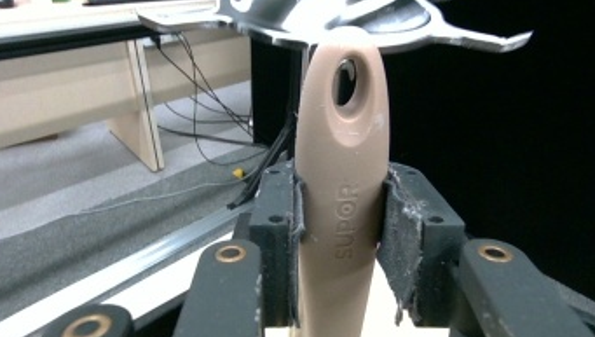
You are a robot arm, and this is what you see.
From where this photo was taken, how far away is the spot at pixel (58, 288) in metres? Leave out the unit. 1.26
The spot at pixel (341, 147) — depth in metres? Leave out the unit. 0.09
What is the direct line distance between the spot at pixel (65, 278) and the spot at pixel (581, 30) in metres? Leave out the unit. 1.68
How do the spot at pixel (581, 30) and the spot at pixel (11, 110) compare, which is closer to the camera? spot at pixel (581, 30)
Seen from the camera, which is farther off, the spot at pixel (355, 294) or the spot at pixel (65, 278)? spot at pixel (65, 278)
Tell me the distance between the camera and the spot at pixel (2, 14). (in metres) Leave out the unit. 1.23
